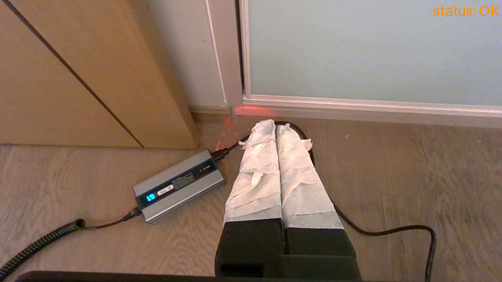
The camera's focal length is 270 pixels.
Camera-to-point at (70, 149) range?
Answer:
804 millimetres
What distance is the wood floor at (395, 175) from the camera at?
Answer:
762 millimetres
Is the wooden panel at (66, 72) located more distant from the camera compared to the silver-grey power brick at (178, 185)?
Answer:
No
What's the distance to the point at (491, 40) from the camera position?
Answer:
552 millimetres
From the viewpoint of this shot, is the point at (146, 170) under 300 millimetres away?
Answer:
No
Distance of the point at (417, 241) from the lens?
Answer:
688 millimetres
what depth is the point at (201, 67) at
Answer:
640 millimetres
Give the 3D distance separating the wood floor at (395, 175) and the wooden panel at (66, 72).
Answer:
827 millimetres
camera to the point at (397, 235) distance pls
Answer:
693 millimetres
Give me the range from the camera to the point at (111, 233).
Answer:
701 millimetres
